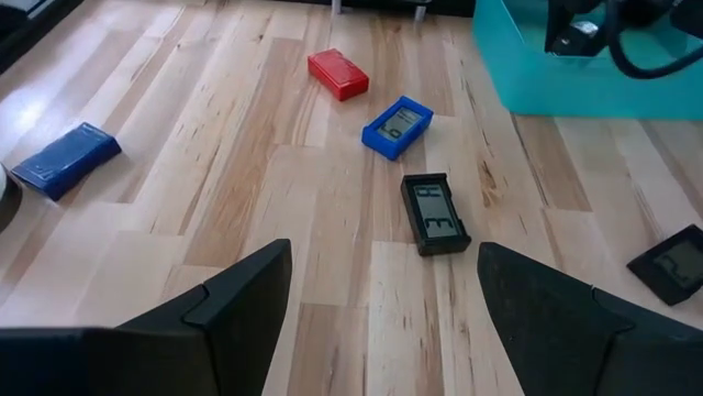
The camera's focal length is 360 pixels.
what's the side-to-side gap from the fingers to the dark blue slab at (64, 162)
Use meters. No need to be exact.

left by 0.23 meters

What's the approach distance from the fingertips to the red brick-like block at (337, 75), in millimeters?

270 millimeters

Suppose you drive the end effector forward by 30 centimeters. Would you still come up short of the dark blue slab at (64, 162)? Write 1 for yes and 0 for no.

0

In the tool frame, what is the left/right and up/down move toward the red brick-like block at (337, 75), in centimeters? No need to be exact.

left by 3 centimeters; up by 5 centimeters

